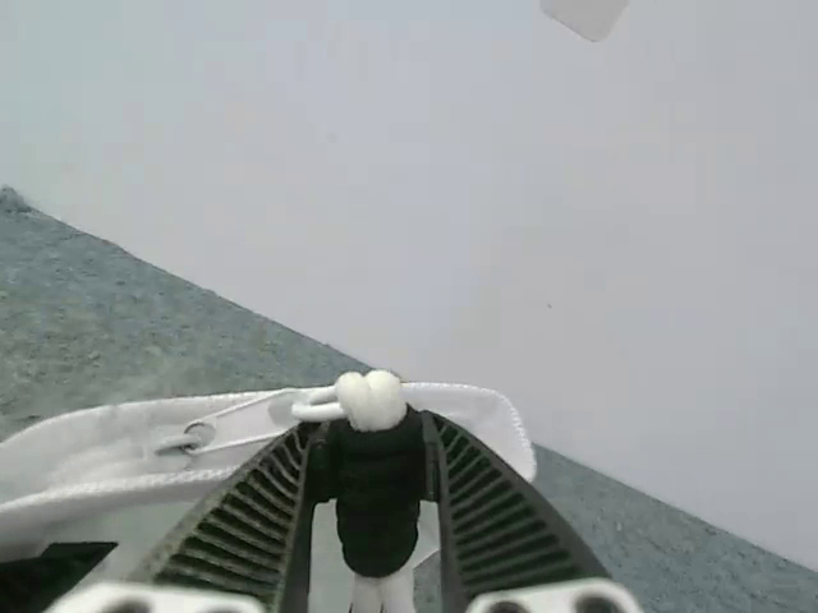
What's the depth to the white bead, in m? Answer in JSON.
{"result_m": 0.13}
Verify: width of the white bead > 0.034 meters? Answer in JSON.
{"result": false}
